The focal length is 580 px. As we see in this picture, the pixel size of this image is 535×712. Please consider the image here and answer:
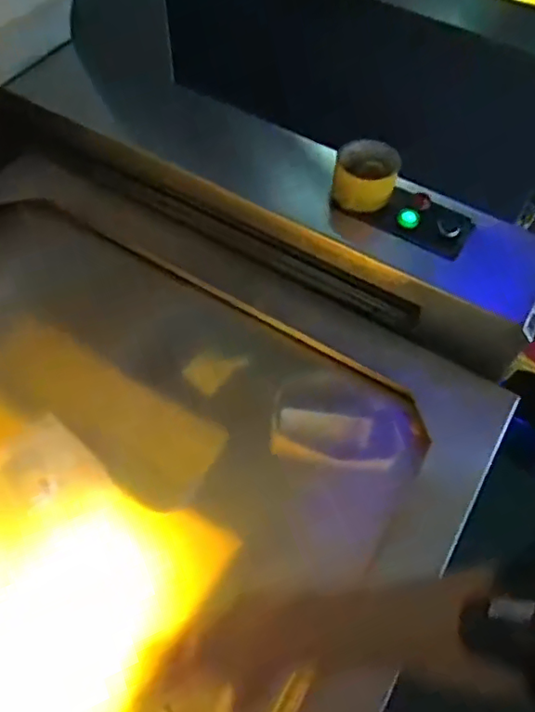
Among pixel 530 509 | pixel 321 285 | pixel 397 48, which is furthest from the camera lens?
pixel 530 509

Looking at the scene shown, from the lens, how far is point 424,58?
126.6 cm

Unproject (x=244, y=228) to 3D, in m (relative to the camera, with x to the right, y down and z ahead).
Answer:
(-0.034, -0.188, 0.854)

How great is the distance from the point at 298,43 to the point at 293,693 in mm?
1383

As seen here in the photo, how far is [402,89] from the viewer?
135.3 centimetres

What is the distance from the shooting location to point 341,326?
0.844m

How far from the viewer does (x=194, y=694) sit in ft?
1.943

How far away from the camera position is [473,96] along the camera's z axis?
125.5cm

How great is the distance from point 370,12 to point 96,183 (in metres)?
0.732

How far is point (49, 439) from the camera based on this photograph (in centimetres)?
90.1

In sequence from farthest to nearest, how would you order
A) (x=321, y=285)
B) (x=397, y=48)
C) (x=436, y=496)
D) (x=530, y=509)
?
(x=530, y=509)
(x=397, y=48)
(x=321, y=285)
(x=436, y=496)

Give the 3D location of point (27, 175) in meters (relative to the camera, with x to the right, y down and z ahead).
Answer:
(-0.400, -0.301, 0.967)

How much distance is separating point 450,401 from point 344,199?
1.018ft

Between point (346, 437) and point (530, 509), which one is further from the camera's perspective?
point (530, 509)

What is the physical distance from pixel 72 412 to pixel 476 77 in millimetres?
1059

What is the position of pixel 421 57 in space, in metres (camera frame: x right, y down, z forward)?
(0.340, -0.662, 1.267)

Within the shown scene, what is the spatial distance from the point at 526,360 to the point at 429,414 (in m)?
0.861

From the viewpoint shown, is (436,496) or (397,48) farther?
(397,48)

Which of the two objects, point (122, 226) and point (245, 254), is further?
point (122, 226)

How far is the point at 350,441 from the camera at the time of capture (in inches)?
34.84

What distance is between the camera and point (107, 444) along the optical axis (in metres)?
0.885

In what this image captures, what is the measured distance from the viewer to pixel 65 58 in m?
1.003

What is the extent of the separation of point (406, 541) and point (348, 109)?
1141 millimetres
